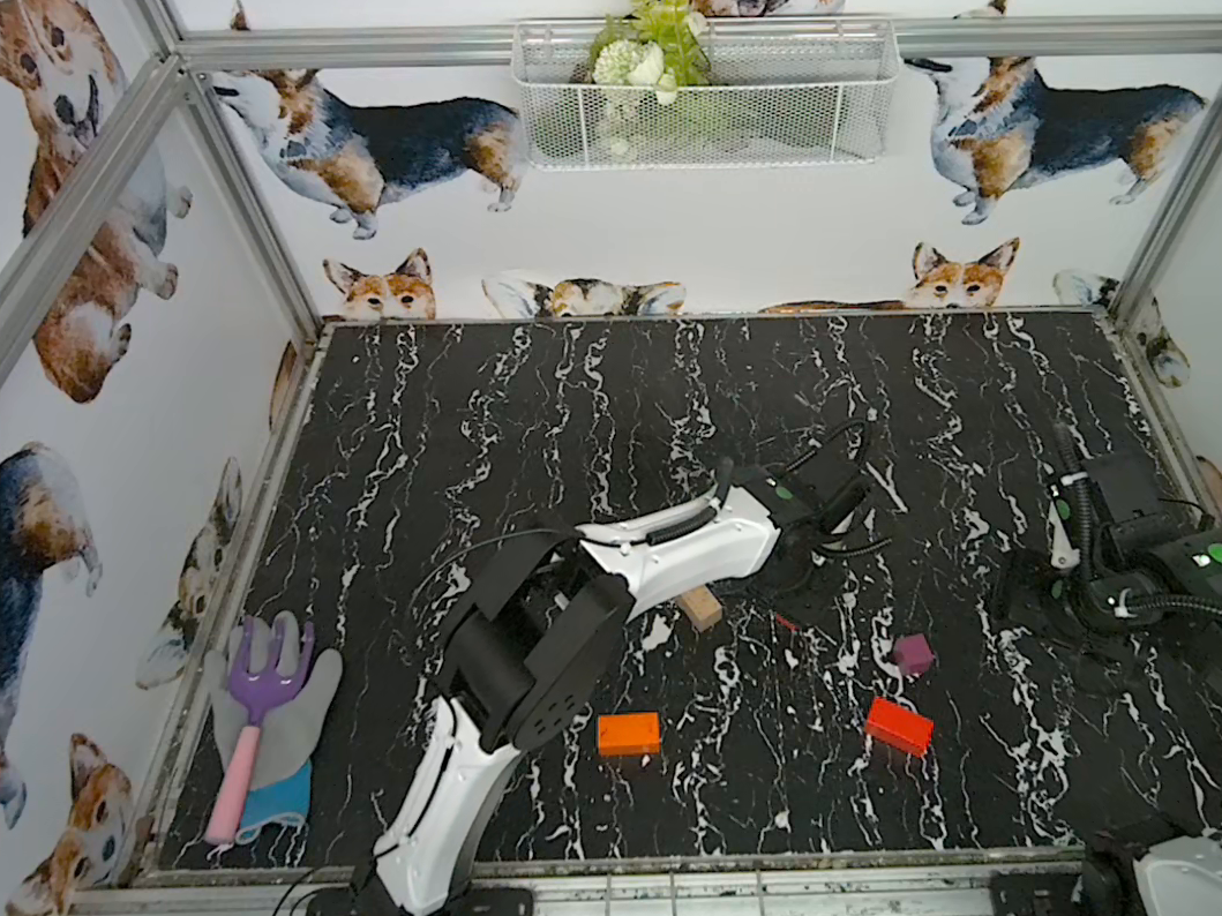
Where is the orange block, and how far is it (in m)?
(621, 735), 0.851 m
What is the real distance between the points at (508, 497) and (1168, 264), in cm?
93.8
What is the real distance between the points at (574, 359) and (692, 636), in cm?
43.8
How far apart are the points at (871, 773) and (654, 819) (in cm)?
21.5
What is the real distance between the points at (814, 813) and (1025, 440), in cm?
54.7
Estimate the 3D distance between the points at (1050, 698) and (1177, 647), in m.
0.39
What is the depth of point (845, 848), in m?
0.80
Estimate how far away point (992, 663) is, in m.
0.92
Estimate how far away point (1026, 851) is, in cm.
81.0
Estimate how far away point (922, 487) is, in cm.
105.8
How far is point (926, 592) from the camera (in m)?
0.97
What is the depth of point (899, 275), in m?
1.25
